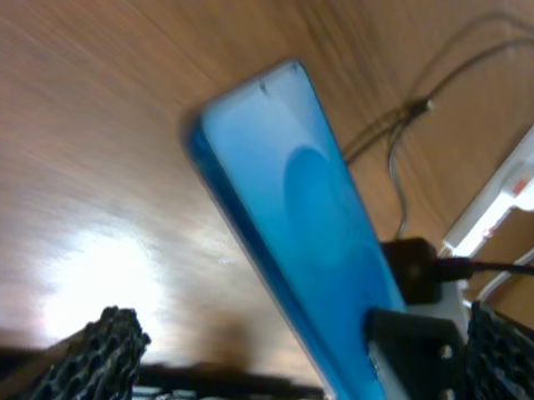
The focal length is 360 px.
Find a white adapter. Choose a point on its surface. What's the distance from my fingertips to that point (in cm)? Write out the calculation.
Where the fingertips would meet: at (304, 328), depth ≈ 9.5 cm
White adapter: at (518, 187), depth ≈ 45.7 cm
Forward = object depth - fingertip depth = 45.7 - 9.5 = 36.2 cm
Right of the fingertips ≈ 27.0 cm
Down from the fingertips ≈ -5.1 cm
Straight-line distance = √(forward² + right² + down²) = √(36.2² + 27.0² + (-5.1)²) = 45.4 cm
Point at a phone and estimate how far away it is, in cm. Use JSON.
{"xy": [260, 143], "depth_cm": 10.6}
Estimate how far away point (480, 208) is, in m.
0.50
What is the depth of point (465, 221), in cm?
50.8
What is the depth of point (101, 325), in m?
0.08
